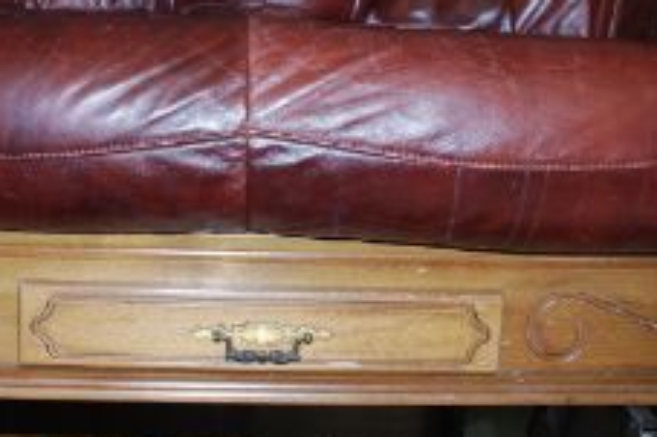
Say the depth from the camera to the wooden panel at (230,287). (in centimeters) 150cm
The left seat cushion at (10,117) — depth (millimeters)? 1423mm
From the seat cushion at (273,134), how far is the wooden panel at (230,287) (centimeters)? 20cm
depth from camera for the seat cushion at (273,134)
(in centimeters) 142cm
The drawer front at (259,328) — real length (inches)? 21in
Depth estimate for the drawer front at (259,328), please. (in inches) 59in
